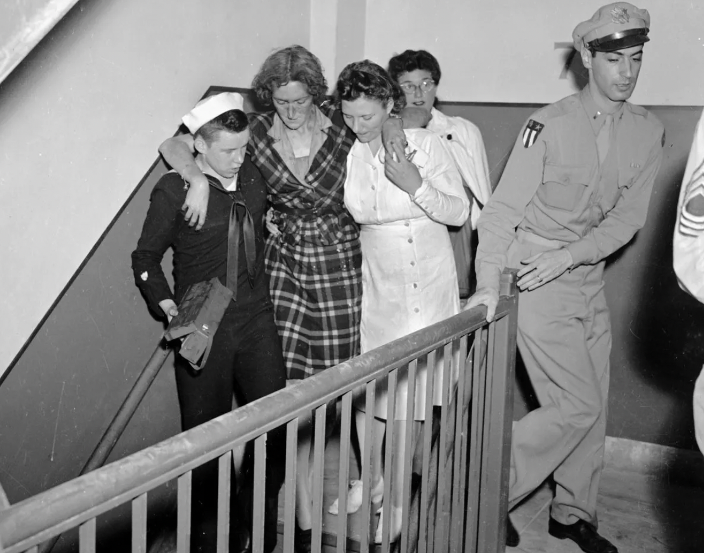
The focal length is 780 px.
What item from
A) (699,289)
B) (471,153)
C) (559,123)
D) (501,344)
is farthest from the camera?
(471,153)

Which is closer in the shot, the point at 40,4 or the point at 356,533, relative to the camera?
the point at 40,4

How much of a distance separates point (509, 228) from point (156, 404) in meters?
1.56

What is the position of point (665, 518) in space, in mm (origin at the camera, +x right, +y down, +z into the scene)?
(1340, 1036, 3350)

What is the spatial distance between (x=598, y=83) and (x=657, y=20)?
0.95m

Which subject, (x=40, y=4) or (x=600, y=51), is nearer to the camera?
(x=40, y=4)

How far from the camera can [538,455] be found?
288 cm

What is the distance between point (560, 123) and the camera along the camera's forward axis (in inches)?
111

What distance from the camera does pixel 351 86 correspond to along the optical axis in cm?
269

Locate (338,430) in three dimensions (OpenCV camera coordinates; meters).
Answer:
(-0.06, 0.74, 3.76)

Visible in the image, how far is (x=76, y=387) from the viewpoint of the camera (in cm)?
272

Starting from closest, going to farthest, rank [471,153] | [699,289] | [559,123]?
[699,289], [559,123], [471,153]

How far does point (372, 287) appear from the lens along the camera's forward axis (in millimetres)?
2910

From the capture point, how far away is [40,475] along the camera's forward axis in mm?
2631

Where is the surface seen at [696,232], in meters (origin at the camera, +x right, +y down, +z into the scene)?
(0.63, -0.08, 1.44)

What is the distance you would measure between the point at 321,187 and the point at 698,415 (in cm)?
166

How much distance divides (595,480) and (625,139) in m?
1.29

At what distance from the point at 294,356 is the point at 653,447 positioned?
6.34 ft

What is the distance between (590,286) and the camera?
2955mm

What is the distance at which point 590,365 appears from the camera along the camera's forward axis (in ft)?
9.52

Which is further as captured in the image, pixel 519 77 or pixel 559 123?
pixel 519 77

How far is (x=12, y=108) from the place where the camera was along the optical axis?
235 centimetres

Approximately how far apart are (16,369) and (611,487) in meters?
2.63
